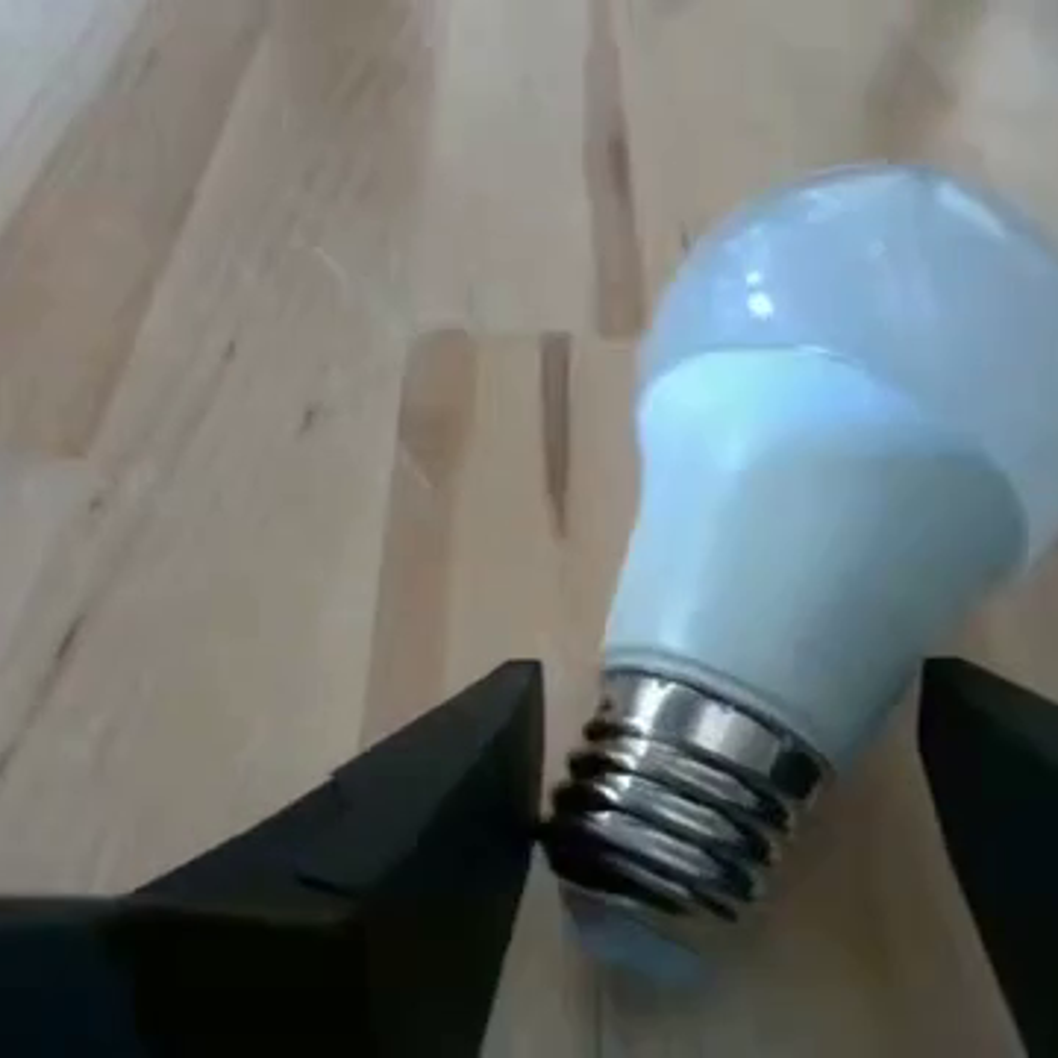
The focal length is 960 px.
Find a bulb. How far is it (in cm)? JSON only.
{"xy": [877, 383], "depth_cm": 9.3}
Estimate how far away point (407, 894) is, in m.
0.063
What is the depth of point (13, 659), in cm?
11.8
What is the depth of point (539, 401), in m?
0.160
